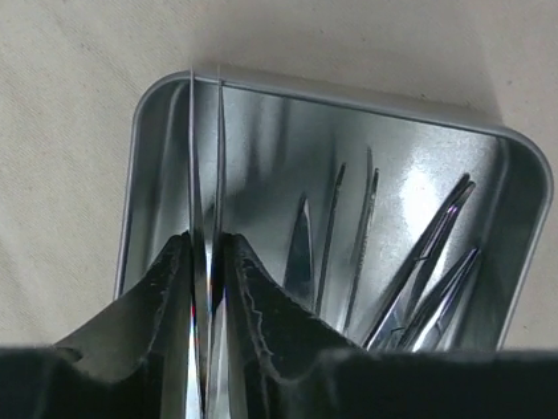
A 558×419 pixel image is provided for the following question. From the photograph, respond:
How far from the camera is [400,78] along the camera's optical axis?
0.460ft

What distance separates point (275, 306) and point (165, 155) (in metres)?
0.070

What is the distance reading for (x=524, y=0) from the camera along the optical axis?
0.436 feet

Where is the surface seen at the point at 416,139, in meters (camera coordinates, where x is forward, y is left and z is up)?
(0.144, -0.033, 0.017)

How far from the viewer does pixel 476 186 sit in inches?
5.78

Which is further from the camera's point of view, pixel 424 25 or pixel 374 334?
pixel 374 334

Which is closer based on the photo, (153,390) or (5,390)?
(5,390)

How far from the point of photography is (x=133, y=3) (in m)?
0.140

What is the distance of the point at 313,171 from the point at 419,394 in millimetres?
117

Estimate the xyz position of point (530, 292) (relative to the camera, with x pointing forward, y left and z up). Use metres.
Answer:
(0.153, -0.063, -0.021)

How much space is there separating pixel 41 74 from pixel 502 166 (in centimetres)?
12.1

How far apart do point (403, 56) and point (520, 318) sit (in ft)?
0.242

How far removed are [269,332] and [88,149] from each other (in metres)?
0.092

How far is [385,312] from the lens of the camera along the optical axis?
0.526 ft

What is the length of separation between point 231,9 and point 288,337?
0.290 feet

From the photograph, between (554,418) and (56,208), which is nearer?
(554,418)

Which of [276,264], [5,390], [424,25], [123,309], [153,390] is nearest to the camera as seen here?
[5,390]

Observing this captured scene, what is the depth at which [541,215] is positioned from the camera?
14.2 cm

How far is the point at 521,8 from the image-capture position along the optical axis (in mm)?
133

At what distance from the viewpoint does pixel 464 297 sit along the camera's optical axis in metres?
0.157

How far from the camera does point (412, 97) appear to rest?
0.463 feet

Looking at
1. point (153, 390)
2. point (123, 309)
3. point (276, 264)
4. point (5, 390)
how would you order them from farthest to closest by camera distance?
point (276, 264) → point (123, 309) → point (153, 390) → point (5, 390)

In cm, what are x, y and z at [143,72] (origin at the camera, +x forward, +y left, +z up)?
(14.5, 3.5, 3.6)
